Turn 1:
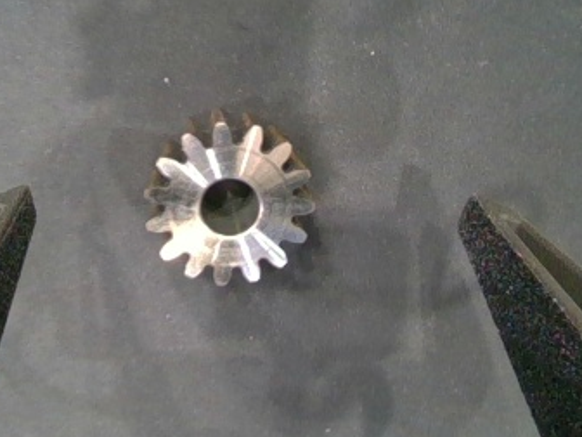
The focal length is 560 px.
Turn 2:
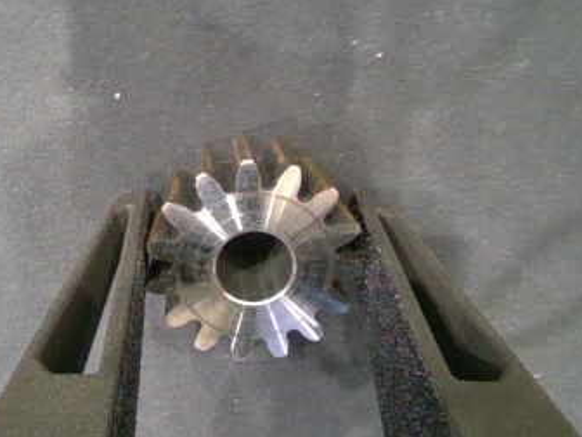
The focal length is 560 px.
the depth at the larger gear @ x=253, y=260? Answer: Around 12.1 centimeters.
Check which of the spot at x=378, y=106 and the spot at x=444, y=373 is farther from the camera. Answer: The spot at x=378, y=106.
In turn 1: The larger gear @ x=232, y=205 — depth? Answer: Around 14.8 centimeters.
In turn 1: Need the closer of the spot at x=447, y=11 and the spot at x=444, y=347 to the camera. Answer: The spot at x=447, y=11.
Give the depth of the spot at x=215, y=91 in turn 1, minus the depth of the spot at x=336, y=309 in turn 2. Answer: 3.4 centimeters.
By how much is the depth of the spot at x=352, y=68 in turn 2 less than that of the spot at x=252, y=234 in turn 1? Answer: 2.0 centimeters.
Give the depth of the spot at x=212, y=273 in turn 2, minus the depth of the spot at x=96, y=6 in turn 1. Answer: -3.0 centimeters.
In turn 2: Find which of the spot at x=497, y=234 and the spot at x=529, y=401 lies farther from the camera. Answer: The spot at x=497, y=234.
